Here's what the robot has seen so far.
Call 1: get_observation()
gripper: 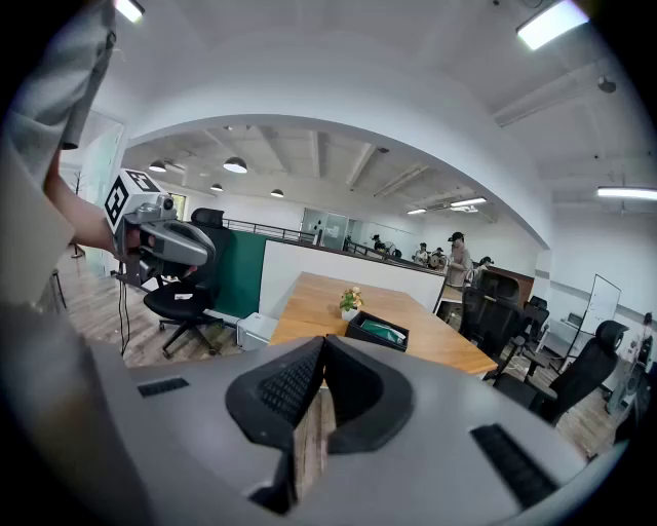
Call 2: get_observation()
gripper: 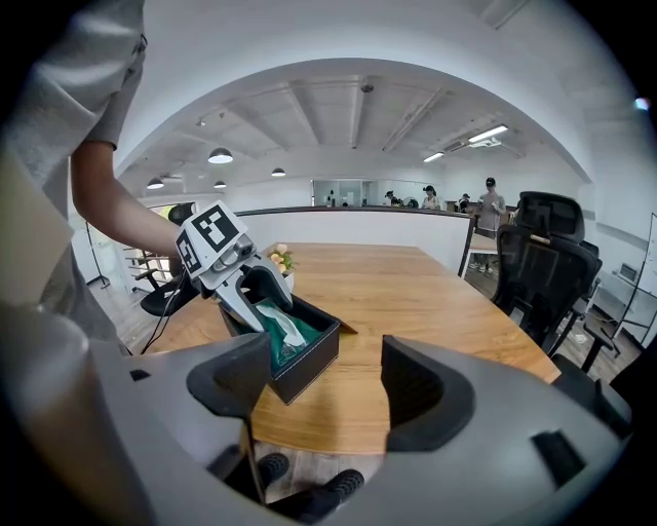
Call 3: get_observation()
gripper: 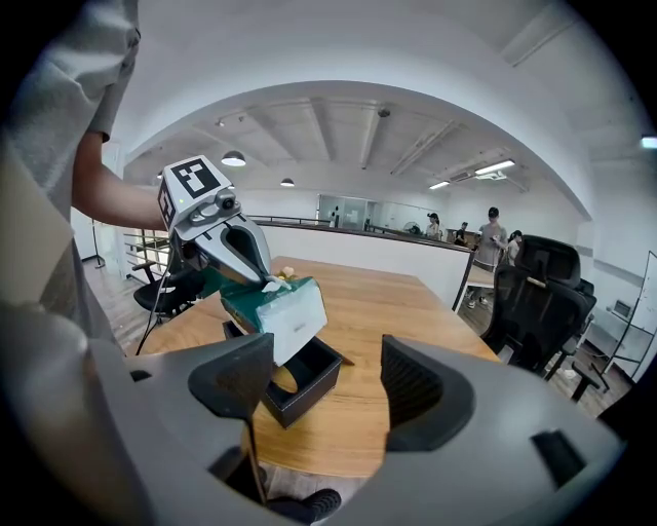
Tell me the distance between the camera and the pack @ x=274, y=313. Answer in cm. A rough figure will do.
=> It's about 14 cm away.
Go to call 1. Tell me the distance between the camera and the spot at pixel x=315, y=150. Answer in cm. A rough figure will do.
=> Looks like 412 cm.
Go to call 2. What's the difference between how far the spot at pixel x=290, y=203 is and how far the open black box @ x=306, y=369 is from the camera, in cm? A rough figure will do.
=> It's 563 cm farther away.
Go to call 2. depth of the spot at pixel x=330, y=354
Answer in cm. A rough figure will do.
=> I'd estimate 24 cm.
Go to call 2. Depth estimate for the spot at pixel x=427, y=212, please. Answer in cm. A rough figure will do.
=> It's about 96 cm away.
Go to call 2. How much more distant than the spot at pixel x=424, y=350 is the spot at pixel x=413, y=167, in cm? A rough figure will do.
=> Looks like 506 cm.
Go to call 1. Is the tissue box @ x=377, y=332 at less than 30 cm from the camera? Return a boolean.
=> false
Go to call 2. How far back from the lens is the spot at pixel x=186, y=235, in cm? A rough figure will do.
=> Estimated at 15 cm.
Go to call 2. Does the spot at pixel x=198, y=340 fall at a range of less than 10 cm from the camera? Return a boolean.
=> false
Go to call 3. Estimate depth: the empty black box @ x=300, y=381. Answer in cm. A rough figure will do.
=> Around 26 cm.
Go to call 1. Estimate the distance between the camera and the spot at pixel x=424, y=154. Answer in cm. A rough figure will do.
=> It's roughly 132 cm from the lens.
